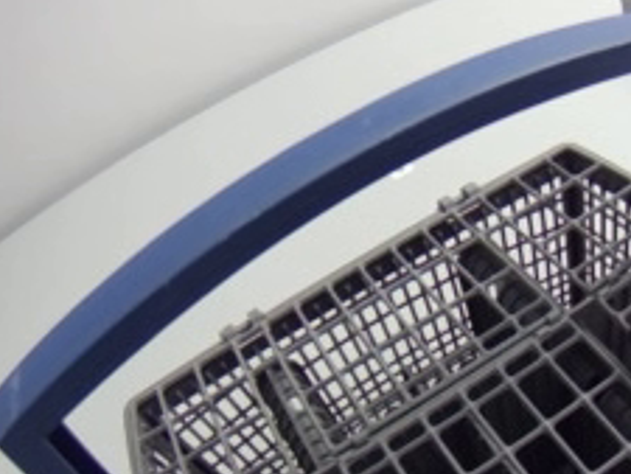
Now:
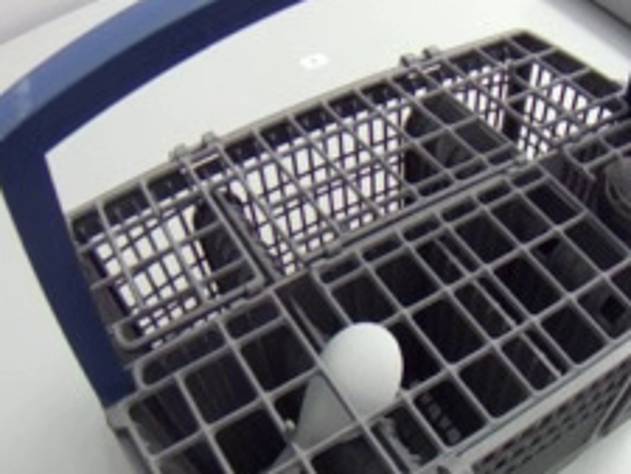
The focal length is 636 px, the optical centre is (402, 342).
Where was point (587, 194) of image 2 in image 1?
[623, 346]
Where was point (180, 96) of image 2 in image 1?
hidden
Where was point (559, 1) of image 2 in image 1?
out of view
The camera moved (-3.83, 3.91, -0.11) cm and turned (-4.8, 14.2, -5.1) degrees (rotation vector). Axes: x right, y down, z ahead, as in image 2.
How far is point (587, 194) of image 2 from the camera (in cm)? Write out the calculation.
Same point in image 1: (623, 346)
Lens distortion: too large to triangulate
Estimated depth ≈ 20.8 cm
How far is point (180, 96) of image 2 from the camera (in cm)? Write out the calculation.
Same point in image 1: hidden, so can't triangulate
Estimated depth ≈ 42.3 cm
